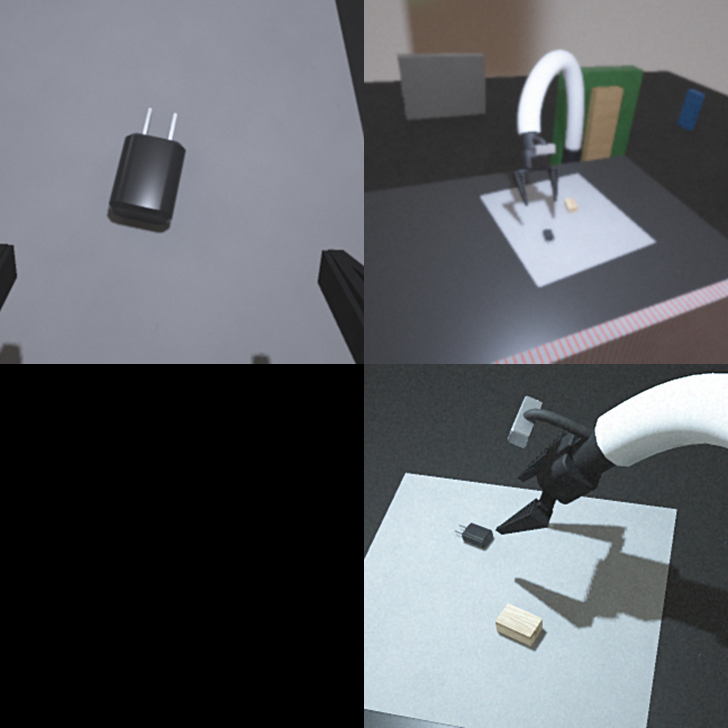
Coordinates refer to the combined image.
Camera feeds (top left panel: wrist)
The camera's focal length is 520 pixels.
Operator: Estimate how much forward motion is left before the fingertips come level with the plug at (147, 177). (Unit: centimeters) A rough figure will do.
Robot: About 9 centimeters.
